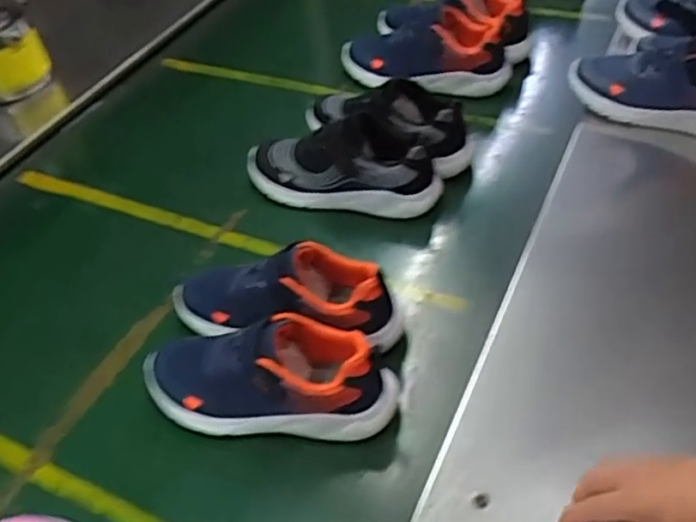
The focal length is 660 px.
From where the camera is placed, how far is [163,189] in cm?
126.3

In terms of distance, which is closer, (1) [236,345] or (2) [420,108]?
(1) [236,345]

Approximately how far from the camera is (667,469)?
1.564 feet

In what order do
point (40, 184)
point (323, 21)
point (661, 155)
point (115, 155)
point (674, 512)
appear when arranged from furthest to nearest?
point (323, 21), point (115, 155), point (40, 184), point (661, 155), point (674, 512)

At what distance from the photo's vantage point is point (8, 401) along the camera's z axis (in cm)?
70.7

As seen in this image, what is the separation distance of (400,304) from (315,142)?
273 mm

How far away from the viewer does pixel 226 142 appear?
1.202 metres

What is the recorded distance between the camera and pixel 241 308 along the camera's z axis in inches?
28.35

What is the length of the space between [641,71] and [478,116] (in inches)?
9.59

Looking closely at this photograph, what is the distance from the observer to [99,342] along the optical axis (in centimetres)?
71.5

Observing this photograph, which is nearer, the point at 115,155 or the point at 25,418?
the point at 25,418

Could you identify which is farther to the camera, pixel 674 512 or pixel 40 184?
pixel 40 184

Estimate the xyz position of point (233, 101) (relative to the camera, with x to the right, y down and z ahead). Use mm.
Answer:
(-202, -280, 1158)

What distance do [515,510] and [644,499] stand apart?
0.123 meters

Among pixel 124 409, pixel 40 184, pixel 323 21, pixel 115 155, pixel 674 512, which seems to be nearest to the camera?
pixel 674 512

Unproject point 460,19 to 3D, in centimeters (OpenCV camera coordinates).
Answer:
(18.1, -38.9, 106.0)

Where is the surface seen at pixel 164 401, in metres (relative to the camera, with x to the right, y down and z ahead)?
(-0.189, 0.145, 0.678)

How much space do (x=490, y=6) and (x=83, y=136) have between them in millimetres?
746

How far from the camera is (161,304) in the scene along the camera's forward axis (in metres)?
0.799

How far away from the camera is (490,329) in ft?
2.282

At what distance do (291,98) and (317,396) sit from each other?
2.098 ft

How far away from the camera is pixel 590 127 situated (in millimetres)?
916

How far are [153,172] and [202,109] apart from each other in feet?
0.528
